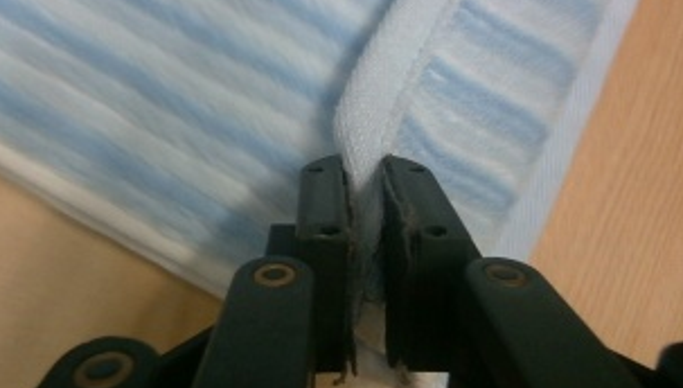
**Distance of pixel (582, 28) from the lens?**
15.0 cm.

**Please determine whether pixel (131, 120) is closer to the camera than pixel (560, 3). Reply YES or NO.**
YES.

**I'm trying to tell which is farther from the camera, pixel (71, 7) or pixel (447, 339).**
Pixel (71, 7).

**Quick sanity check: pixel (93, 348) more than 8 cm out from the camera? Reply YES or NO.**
NO.

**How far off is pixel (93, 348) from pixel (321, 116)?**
8.1 cm.

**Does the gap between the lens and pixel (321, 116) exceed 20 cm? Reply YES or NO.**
NO.

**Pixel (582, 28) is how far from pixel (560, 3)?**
1.0 cm.

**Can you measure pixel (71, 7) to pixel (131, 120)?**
3.3 cm.

